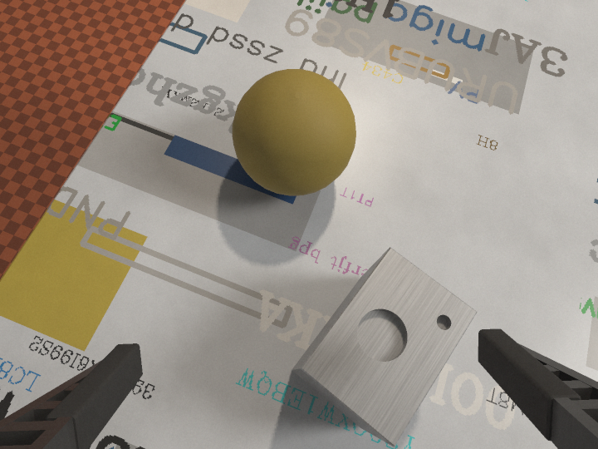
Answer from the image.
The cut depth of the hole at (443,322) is 4 millimeters.
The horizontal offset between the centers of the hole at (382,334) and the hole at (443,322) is 26 millimeters.
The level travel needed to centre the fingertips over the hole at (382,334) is 33 millimeters.
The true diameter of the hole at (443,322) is 6 millimeters.
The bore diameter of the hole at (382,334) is 21 millimeters.
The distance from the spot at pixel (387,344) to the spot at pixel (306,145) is 95 millimeters.
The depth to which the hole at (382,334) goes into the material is 4 millimeters.
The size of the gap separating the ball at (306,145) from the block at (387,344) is 48 millimeters.
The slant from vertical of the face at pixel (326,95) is 66 deg.
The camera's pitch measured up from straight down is 20 deg.
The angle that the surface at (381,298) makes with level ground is 0 deg.
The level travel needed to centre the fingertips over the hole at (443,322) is 60 millimeters.
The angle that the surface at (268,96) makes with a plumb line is 67 deg.
